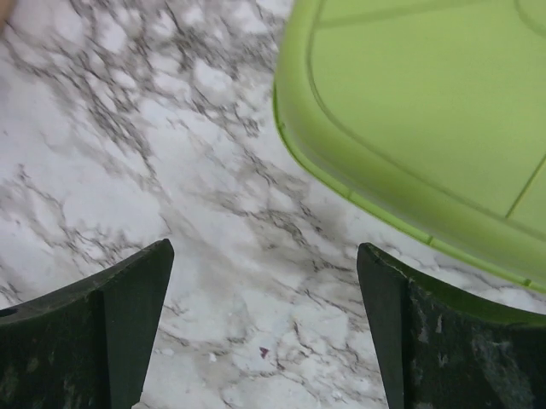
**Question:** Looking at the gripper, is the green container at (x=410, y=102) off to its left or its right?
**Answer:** right

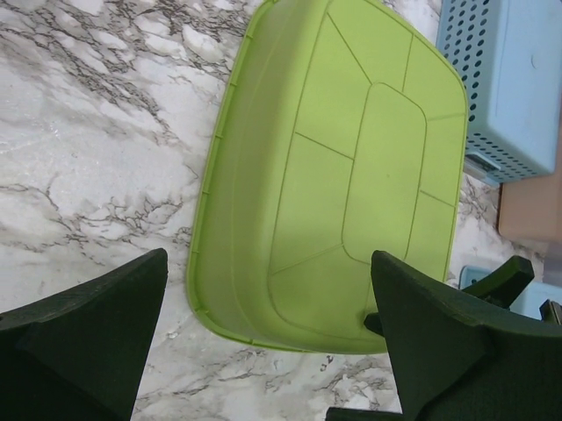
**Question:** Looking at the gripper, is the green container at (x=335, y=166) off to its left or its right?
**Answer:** right

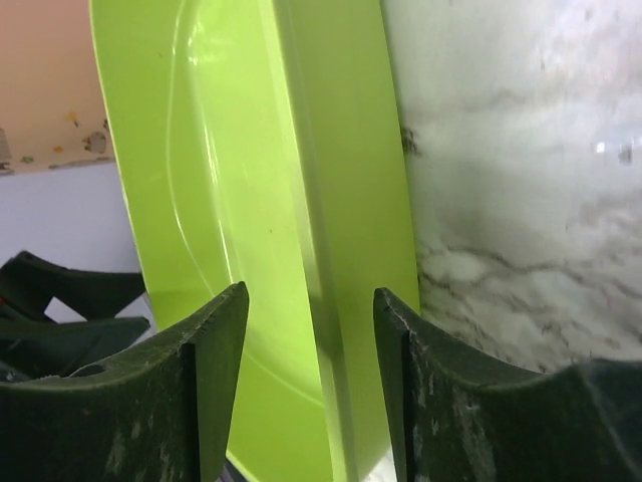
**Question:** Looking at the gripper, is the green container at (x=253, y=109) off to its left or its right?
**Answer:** left

